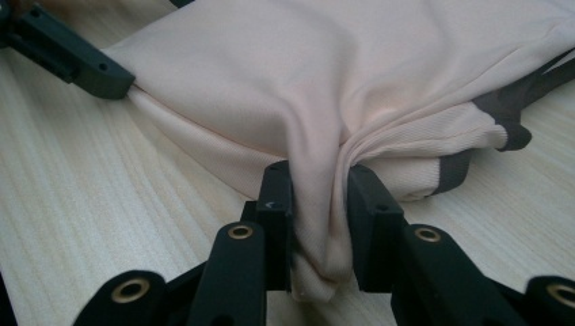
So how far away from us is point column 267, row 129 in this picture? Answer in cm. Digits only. 10
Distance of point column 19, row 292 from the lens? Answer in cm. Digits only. 10
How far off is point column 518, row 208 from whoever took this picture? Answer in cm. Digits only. 11
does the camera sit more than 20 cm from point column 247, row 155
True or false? false
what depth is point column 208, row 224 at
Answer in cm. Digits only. 11
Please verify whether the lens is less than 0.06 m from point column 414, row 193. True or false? false
